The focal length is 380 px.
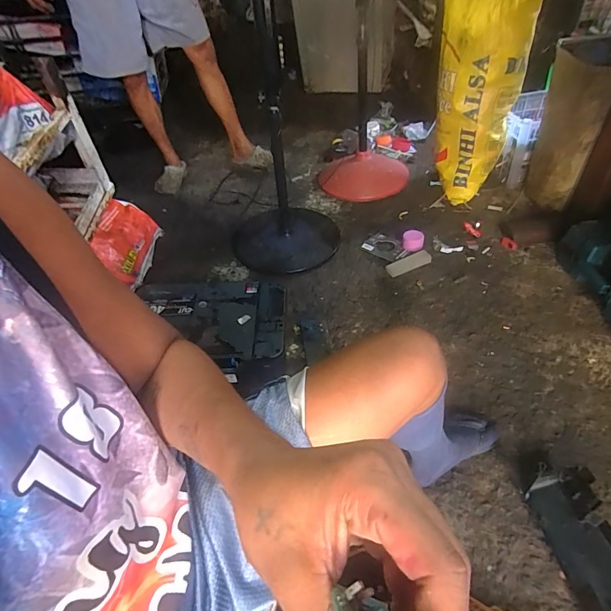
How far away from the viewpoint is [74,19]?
1.410 metres

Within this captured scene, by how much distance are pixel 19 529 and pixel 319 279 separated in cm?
109.8

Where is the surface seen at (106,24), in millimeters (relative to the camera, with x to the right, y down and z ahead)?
(-692, -987, 1444)

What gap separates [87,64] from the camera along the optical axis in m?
1.476

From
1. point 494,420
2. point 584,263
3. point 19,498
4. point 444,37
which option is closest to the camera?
point 19,498

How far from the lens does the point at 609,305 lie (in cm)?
99.0

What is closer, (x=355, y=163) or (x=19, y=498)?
(x=19, y=498)

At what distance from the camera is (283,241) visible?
138.5 cm

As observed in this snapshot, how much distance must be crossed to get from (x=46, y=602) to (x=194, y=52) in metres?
1.757

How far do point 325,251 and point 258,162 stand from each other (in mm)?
701

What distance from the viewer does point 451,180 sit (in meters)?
1.469

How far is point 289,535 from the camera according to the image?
15.9cm

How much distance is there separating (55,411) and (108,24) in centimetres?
169.9

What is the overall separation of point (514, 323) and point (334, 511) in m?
1.073

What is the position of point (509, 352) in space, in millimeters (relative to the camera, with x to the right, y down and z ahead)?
(555, 129, 986)

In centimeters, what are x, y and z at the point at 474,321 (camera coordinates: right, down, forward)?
(49.6, 4.7, 107.6)

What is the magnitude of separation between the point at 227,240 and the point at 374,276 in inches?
22.95

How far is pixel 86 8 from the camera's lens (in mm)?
1410

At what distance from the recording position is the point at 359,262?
1313 millimetres

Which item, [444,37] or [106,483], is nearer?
[106,483]

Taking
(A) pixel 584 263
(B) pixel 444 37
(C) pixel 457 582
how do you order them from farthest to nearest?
(B) pixel 444 37 → (A) pixel 584 263 → (C) pixel 457 582

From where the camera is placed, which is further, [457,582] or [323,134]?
[323,134]

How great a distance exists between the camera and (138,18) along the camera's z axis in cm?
147.3
